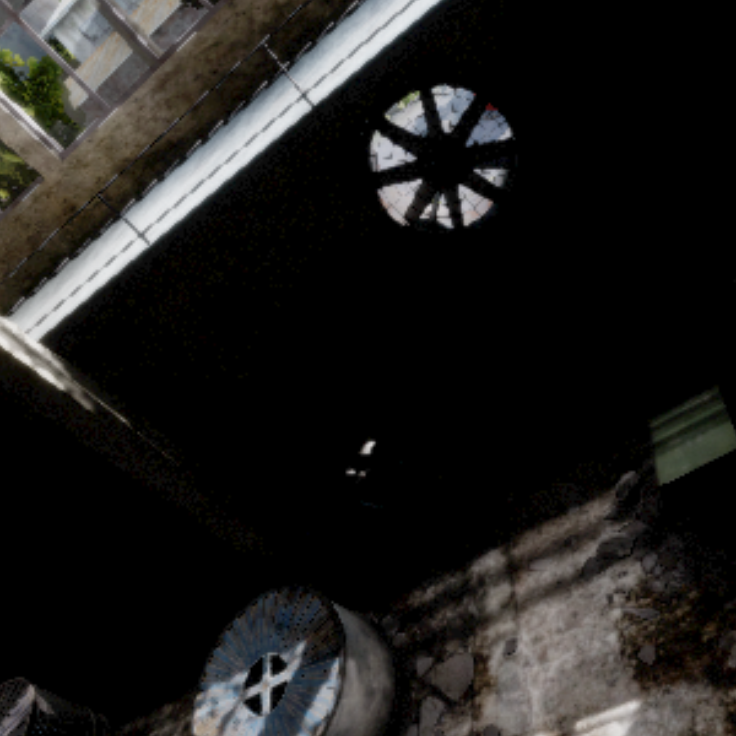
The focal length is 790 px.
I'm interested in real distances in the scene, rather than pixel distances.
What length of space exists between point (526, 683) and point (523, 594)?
982 mm

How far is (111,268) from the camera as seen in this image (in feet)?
31.3

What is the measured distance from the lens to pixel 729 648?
562 centimetres

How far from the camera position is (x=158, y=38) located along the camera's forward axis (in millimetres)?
31465

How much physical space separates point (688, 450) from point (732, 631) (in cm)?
154

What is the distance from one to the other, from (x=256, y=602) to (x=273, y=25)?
6627 millimetres

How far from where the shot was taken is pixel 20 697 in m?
9.27

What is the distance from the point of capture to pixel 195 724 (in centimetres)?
789

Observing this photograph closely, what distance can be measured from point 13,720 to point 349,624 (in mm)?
4403

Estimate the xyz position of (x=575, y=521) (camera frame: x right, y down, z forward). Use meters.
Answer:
(2.13, 1.59, 7.68)

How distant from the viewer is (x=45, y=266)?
12.1 m

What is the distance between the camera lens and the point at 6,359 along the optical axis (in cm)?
918

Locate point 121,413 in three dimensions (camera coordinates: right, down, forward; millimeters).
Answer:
(-2914, 646, 9926)

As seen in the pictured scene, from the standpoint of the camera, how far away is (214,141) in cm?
1055

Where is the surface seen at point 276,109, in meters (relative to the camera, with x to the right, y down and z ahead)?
(-0.92, -2.67, 9.22)

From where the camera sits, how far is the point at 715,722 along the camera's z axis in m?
5.29
